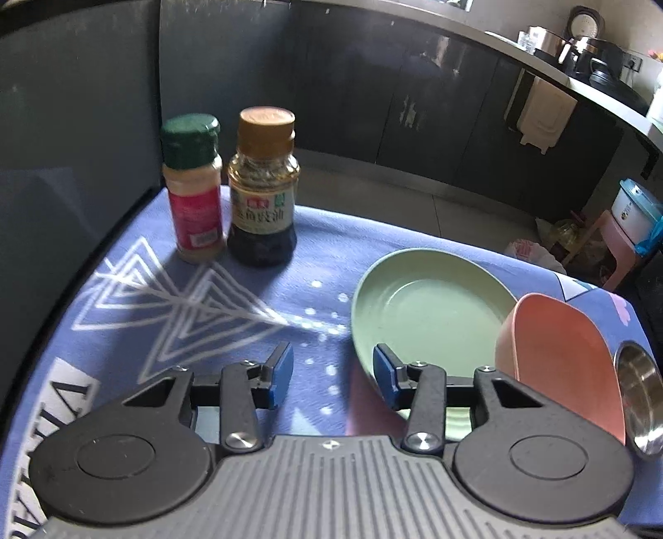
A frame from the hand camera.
> Suppose another picture is butted against this photo's right edge. Is the green-capped spice jar nearer that shared border than the opposite edge?
1) yes
2) no
2)
> If the robot turns its camera a little to the left, does the green-capped spice jar move toward the middle of the view?
1) no
2) yes
2)
